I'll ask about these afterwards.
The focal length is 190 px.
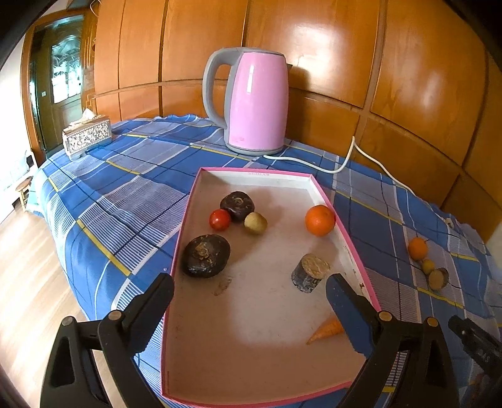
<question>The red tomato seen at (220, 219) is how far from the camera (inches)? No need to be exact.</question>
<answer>9 inches</answer>
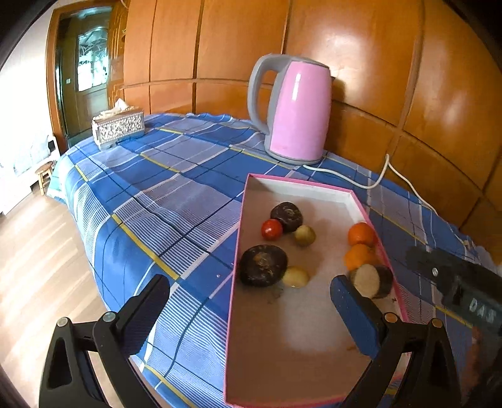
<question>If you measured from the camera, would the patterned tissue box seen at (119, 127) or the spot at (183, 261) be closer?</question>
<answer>the spot at (183, 261)</answer>
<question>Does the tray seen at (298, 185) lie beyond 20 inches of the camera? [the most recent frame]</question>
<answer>no</answer>
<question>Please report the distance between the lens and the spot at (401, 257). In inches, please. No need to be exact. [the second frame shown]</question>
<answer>10 inches</answer>
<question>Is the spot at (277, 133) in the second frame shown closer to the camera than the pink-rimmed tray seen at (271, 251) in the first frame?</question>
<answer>no</answer>
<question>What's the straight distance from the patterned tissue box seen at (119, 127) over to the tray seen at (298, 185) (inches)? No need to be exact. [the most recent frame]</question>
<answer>21 inches</answer>
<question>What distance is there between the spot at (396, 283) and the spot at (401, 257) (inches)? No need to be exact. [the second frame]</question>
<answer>4 inches</answer>
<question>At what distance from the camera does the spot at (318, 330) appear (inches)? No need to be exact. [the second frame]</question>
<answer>6 inches</answer>
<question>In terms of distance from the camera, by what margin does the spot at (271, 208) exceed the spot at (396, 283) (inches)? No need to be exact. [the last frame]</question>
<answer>5 inches</answer>
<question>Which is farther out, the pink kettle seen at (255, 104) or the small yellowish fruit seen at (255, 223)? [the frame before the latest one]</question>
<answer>the pink kettle</answer>
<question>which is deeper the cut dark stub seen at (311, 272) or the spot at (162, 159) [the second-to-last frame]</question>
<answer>the spot at (162, 159)</answer>
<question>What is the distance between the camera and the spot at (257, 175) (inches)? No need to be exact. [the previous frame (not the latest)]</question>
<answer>12 inches</answer>
